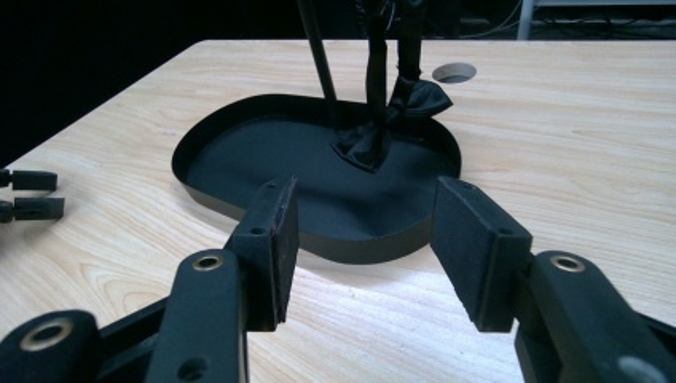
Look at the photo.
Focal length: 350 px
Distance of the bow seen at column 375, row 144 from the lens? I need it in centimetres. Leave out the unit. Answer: 24.7
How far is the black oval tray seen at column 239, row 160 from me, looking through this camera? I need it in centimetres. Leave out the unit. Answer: 37.3
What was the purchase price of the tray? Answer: The photo cannot show that.
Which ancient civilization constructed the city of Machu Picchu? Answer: Machu Picchu was constructed by the Inca civilization.
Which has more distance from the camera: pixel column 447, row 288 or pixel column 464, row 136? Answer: pixel column 464, row 136
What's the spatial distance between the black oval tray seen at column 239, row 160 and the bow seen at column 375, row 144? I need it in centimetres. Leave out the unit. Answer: 18.2
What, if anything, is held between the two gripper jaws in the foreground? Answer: The gripper jaws in the foreground are open and are not holding anything.
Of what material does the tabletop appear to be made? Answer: Wood or wood-effect laminate.
